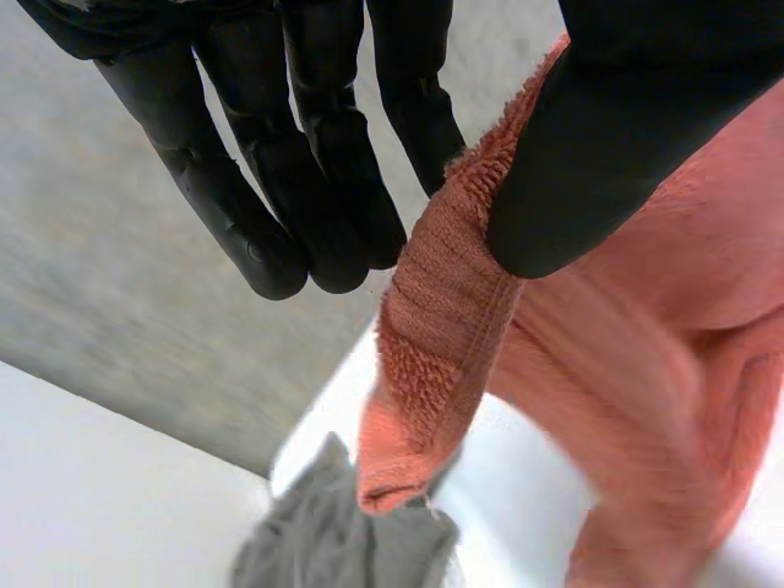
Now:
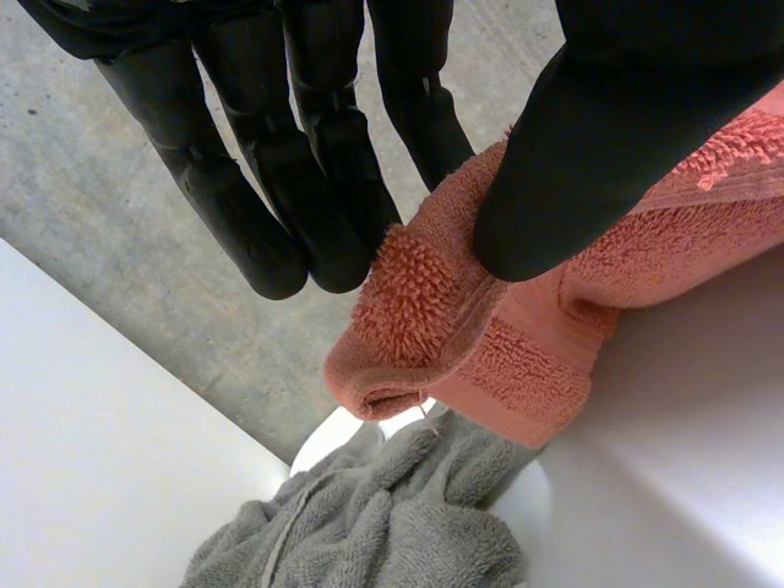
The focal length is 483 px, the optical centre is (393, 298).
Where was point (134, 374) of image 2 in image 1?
[128, 438]
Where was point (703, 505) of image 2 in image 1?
[548, 485]
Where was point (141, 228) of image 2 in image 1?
[104, 312]
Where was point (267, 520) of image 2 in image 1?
[278, 535]
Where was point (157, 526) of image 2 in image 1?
[194, 558]
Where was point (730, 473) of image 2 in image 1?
[560, 466]
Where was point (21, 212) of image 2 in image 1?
out of view
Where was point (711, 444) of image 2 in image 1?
[551, 448]
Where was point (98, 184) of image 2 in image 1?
[57, 282]
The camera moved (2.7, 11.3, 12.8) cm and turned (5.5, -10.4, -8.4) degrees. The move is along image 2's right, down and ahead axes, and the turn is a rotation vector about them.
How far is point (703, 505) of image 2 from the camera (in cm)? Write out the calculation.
Same point in image 1: (548, 485)
Lens distortion: small
Without the rotation = (548, 485) rotated by (-5.5, 10.4, 8.4) degrees = (624, 588)
Shift in y = 588 - 505 = 83 px
Pixels from centre = 588 - 298 = 290 px
Depth = (focal length * move down - pixels from centre * move ahead) / shift = (483 * 11.3 - 290 * 12.8) / 83 = (5457.9 - 3712) / 83 = 1745.9 / 83 = 21.0 cm
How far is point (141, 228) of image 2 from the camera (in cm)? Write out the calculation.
Same point in image 1: (104, 312)
Lens distortion: small
Without the rotation = (104, 312) rotated by (-5.5, 10.4, 8.4) degrees = (209, 322)
Shift in y = 322 - 228 = 94 px
Pixels from centre = 322 - 298 = 24 px
Depth = (focal length * move down - pixels from centre * move ahead) / shift = (483 * 11.3 - 24 * 12.8) / 94 = (5457.9 - 307.2) / 94 = 5150.7 / 94 = 54.8 cm
